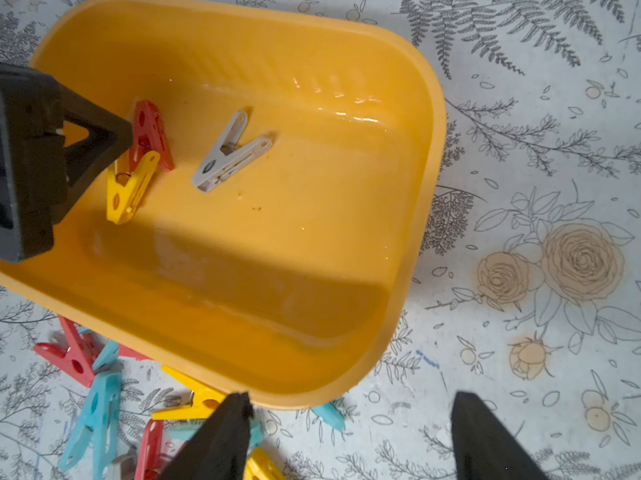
Query: Can you confirm the red clothespin at (75, 360) lies to the right of the end effector?
(1) Yes
(2) No
Result: (2)
Query: Tool tip moves 0.06 metres along its heading. Still short of the red clothespin at (75, 360) afterwards?
(1) Yes
(2) No
Result: (1)
